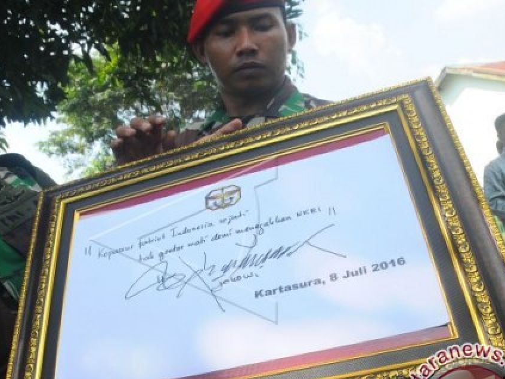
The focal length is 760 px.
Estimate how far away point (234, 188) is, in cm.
89.0
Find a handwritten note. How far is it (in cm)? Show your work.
Location: (245, 271)
Endpoints: (62, 320), (417, 225)
Span in the image = sqrt((417 - 62)^2 + (320 - 225)^2) = 367 px
Physical span: about 40.0 cm
Depth = focal length * physical span / span in the image = 760 * 40.0 / 367 = 82.8 cm
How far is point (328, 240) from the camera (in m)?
0.80
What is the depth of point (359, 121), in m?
0.86
